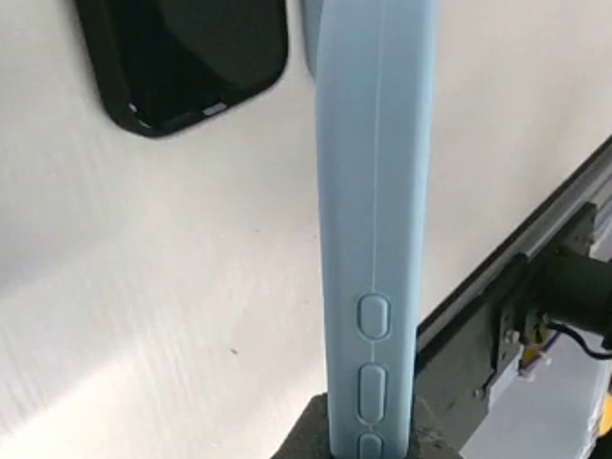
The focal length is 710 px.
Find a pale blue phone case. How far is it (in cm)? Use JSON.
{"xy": [380, 15], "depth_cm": 7.2}
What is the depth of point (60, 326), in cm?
23.0
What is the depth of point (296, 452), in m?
0.108
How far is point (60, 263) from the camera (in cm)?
22.2
